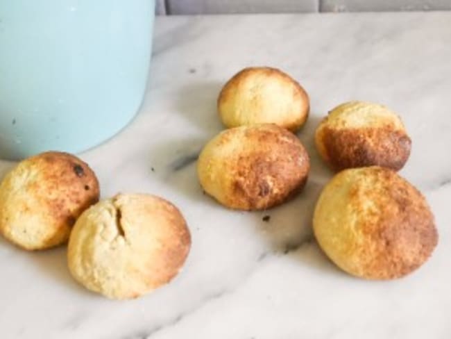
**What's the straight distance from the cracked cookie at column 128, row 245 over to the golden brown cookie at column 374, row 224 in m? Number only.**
0.091

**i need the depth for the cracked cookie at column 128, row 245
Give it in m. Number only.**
0.414

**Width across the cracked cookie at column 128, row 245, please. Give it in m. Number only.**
0.046

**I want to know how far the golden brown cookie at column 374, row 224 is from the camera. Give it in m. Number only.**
0.412

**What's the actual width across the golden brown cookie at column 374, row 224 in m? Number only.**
0.046

